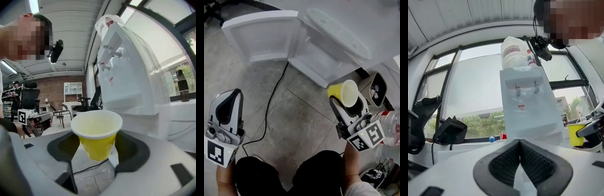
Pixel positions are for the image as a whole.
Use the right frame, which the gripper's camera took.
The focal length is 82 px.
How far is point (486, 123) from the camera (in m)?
1.01
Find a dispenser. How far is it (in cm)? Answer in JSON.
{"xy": [524, 105], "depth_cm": 44.9}
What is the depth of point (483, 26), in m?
1.43
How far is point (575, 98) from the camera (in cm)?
123.1
